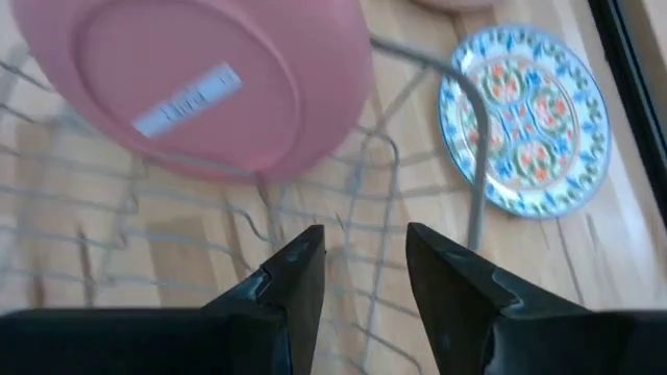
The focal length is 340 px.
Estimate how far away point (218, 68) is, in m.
0.169
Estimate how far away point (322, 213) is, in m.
0.296
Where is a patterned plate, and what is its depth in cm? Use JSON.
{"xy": [532, 77], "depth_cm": 36.2}
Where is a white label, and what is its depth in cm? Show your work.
Location: (221, 82)
Edges: (180, 92), (195, 115)
Size in the image = √((195 - 180)² + (115 - 92)²) = 27 px
Physical size ≈ 1.4 cm
Depth = focal length × physical size / size in the image = 340 × 1.4 / 27 = 17.6 cm
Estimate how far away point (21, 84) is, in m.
0.263
